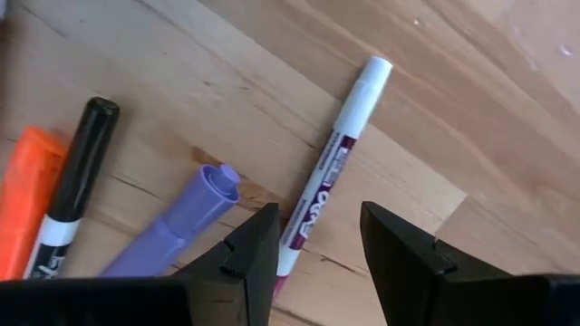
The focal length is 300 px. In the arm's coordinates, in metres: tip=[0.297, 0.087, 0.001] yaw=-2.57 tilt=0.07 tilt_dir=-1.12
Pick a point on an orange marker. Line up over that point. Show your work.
Orange marker: pixel (19, 196)
Spot straight below the gripper: (320, 213)
Error right in the picture ≈ -0.108 m
Error up in the picture ≈ 0.008 m
Picture right, in the arm's axes = (cos(yaw), sin(yaw)) = (cos(-2.57), sin(-2.57)) = (-0.841, -0.541)
Picture up, in the arm's axes = (-sin(yaw), cos(yaw)) = (0.541, -0.841)
Move = error right * picture right + error up * picture up = -0.108 * (-0.841, -0.541) + 0.008 * (0.541, -0.841) = (0.095, 0.052) m
Goal = tip + move = (0.297, 0.087) + (0.095, 0.052) = (0.392, 0.139) m
Distance to move = sqrt(0.095^2 + 0.052^2) = 0.108 m
Lined up to begin with (within 0.02 m)? 0.108 >= 0.02, so no
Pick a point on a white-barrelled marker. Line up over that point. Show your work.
White-barrelled marker: pixel (328, 174)
Spot straight below the gripper: (320, 213)
Error right in the picture ≈ 0.003 m
Error up in the picture ≈ 0.015 m
Picture right, in the arm's axes = (cos(yaw), sin(yaw)) = (cos(-2.57), sin(-2.57)) = (-0.841, -0.541)
Picture up, in the arm's axes = (-sin(yaw), cos(yaw)) = (0.541, -0.841)
Move = error right * picture right + error up * picture up = 0.003 * (-0.841, -0.541) + 0.015 * (0.541, -0.841) = (0.006, -0.014) m
Goal = tip + move = (0.297, 0.087) + (0.006, -0.014) = (0.303, 0.073) m
Distance to move = sqrt(0.006^2 + (-0.014)^2) = 0.015 m
Lined up to begin with (within 0.02 m)? 0.015 < 0.02, so yes
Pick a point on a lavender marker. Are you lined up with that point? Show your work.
Lavender marker: pixel (178, 225)
Spot straight below the gripper: (320, 213)
Error right in the picture ≈ -0.051 m
Error up in the picture ≈ -0.002 m
Picture right, in the arm's axes = (cos(yaw), sin(yaw)) = (cos(-2.57), sin(-2.57)) = (-0.841, -0.541)
Picture up, in the arm's axes = (-sin(yaw), cos(yaw)) = (0.541, -0.841)
Move = error right * picture right + error up * picture up = -0.051 * (-0.841, -0.541) + (-0.002) * (0.541, -0.841) = (0.042, 0.029) m
Goal = tip + move = (0.297, 0.087) + (0.042, 0.029) = (0.339, 0.116) m
Distance to move = sqrt(0.042^2 + 0.029^2) = 0.051 m
Lined up (within 0.02 m)? 0.051 >= 0.02, so no
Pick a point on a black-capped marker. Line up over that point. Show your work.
Black-capped marker: pixel (78, 177)
Spot straight below the gripper: (320, 213)
Error right in the picture ≈ -0.086 m
Error up in the picture ≈ 0.015 m
Picture right, in the arm's axes = (cos(yaw), sin(yaw)) = (cos(-2.57), sin(-2.57)) = (-0.841, -0.541)
Picture up, in the arm's axes = (-sin(yaw), cos(yaw)) = (0.541, -0.841)
Move = error right * picture right + error up * picture up = -0.086 * (-0.841, -0.541) + 0.015 * (0.541, -0.841) = (0.080, 0.034) m
Goal = tip + move = (0.297, 0.087) + (0.080, 0.034) = (0.377, 0.121) m
Distance to move = sqrt(0.080^2 + 0.034^2) = 0.087 m
Lined up to begin with (within 0.02 m)? 0.087 >= 0.02, so no
